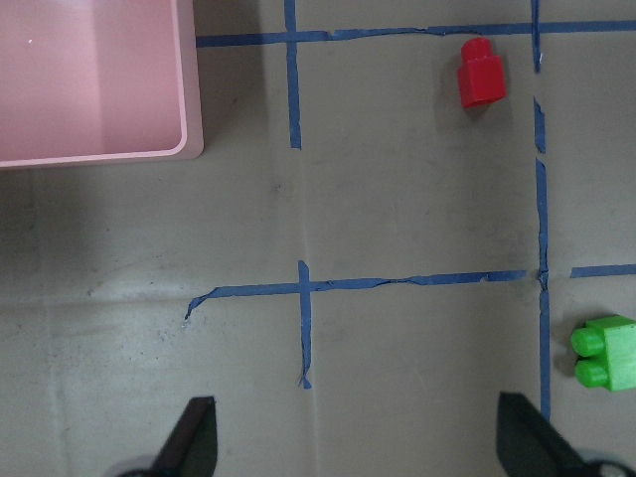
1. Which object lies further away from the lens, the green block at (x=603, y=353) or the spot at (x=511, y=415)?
the green block at (x=603, y=353)
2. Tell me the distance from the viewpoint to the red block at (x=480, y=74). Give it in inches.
16.3 in
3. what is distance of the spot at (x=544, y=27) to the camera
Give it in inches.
17.4 in
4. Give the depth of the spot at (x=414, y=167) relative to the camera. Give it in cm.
44.8 cm
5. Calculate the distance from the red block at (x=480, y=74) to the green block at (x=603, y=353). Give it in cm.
28.8 cm
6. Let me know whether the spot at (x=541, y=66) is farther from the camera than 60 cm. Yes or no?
no
